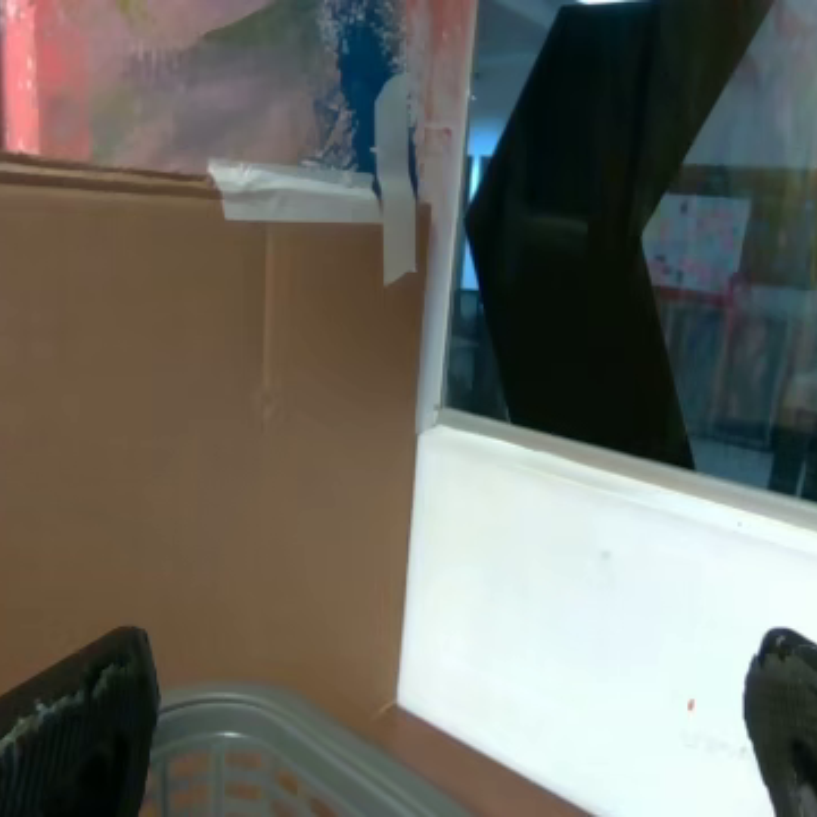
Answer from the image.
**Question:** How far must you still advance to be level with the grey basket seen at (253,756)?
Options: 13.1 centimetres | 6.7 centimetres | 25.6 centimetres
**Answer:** 25.6 centimetres

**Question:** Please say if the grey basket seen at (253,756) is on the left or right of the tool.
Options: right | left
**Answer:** left

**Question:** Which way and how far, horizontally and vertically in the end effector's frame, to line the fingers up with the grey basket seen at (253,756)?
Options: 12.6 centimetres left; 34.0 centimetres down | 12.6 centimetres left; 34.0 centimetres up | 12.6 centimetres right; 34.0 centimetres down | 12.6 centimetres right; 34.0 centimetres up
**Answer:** 12.6 centimetres left; 34.0 centimetres down

